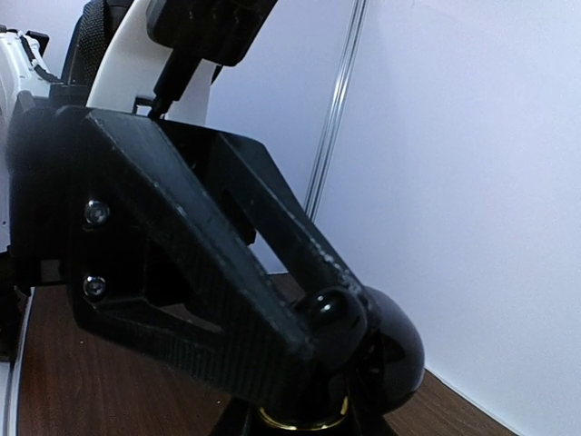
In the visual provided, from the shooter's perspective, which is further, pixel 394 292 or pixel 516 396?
pixel 394 292

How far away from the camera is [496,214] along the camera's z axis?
0.499 metres

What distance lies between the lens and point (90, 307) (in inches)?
2.67

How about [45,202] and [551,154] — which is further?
[551,154]

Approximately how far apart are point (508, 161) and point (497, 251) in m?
0.172

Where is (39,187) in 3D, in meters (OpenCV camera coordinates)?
(-0.071, -0.008, 0.065)

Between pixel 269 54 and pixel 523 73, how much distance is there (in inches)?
22.78

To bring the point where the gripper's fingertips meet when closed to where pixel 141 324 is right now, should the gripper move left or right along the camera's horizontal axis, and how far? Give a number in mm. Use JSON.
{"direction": "left", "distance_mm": 36}

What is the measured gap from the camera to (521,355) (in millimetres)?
422

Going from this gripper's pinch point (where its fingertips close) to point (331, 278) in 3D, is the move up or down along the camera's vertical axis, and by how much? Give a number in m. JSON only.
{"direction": "up", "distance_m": 0.042}

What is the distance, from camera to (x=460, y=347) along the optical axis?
52.6 cm

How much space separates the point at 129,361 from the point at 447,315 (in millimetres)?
597

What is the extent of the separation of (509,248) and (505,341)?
17.8 centimetres

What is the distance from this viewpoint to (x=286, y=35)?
2.266 ft

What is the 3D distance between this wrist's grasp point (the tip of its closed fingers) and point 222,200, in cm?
6.4

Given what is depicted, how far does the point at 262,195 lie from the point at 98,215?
0.140ft

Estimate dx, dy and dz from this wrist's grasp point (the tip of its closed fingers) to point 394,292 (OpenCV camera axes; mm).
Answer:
(229, 122, 584)

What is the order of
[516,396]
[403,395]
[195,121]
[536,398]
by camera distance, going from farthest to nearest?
[516,396]
[536,398]
[195,121]
[403,395]

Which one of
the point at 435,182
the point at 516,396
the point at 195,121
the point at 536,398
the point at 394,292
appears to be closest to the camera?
the point at 195,121

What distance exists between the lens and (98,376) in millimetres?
341

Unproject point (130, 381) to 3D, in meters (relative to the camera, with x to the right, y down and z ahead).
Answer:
(-0.239, 0.241, 0.359)

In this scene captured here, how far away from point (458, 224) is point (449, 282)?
0.394ft

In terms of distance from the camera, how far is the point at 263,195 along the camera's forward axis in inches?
3.11

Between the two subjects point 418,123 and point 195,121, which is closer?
point 195,121

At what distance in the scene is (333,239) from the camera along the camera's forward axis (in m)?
0.856

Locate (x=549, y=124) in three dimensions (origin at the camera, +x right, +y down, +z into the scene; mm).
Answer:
(464, -166, 409)

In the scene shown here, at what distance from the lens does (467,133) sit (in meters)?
0.549
